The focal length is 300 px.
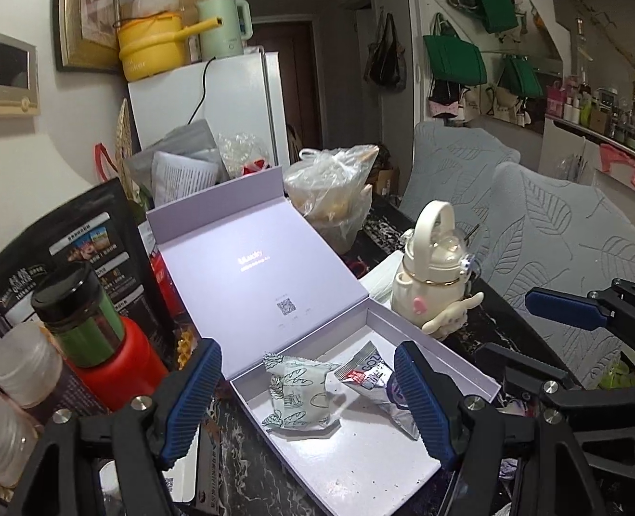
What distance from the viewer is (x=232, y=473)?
25.5 centimetres

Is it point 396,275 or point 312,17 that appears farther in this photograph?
point 312,17

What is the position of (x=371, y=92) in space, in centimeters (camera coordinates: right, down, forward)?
(51.9, -153.7, 241.7)

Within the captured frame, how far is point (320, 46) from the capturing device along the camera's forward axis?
306.0cm

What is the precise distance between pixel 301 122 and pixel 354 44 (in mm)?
1410

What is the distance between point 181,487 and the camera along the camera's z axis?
17.7cm

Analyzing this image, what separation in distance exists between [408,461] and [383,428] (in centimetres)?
5.2

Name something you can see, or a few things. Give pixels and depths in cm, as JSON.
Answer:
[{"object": "green-printed bread packet", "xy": [302, 399], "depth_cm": 28.9}]

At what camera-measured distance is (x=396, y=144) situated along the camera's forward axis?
7.289ft

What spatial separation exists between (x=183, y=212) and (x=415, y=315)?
1.120 ft

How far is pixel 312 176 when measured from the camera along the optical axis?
0.485 metres

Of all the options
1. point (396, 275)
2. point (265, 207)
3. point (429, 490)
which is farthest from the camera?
point (265, 207)

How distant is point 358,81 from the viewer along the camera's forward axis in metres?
2.605

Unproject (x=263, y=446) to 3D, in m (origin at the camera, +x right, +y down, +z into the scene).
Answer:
(-0.061, 0.217, 0.286)

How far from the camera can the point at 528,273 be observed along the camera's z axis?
1.587ft

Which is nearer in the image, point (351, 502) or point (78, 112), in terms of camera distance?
point (351, 502)

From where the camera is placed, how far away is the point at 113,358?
21.0 centimetres

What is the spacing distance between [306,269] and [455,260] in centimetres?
19.9
